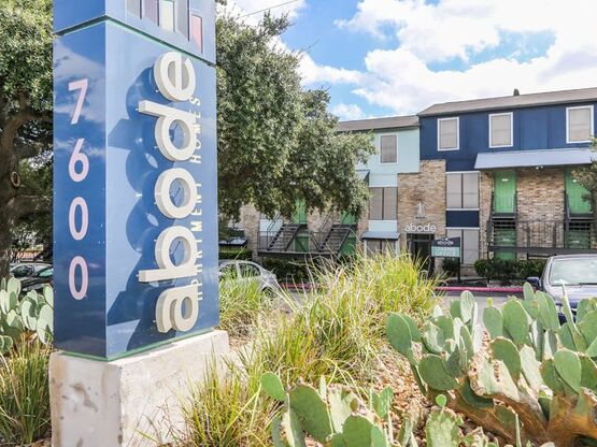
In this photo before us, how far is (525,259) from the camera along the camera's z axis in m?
20.8

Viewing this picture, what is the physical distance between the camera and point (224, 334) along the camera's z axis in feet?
12.5

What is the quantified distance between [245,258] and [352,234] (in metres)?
6.23

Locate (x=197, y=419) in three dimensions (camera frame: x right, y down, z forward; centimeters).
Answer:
(-58, 113, 257)

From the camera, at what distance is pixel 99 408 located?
9.48 feet

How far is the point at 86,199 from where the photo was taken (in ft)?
9.66

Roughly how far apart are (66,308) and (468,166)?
22404 mm

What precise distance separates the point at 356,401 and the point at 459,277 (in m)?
20.1

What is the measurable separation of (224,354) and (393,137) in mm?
22144

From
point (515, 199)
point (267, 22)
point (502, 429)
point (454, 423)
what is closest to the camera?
point (454, 423)

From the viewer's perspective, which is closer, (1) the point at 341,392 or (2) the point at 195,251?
(1) the point at 341,392

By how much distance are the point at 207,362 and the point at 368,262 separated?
3019mm

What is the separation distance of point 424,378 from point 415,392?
832mm

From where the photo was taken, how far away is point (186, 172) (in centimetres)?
345

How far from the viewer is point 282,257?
80.6ft

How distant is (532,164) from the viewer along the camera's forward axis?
2035 centimetres

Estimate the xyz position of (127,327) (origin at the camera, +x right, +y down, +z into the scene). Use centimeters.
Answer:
(-116, 70, 303)

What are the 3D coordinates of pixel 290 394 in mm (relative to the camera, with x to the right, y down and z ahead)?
(-34, 774, 2006)

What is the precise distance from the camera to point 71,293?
3015 mm

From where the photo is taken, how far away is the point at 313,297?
4315 mm

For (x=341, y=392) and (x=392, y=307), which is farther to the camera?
(x=392, y=307)

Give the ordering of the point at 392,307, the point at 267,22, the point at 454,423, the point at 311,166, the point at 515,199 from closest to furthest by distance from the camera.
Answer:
the point at 454,423
the point at 392,307
the point at 267,22
the point at 311,166
the point at 515,199

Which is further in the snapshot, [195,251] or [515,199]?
[515,199]
